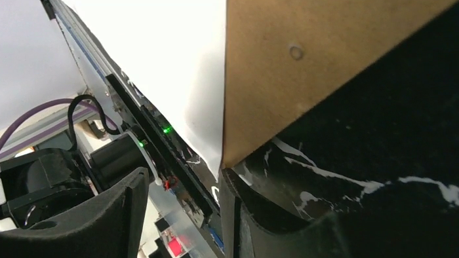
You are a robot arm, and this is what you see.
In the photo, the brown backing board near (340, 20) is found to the right of the gripper.
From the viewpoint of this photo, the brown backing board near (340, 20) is 2in away.
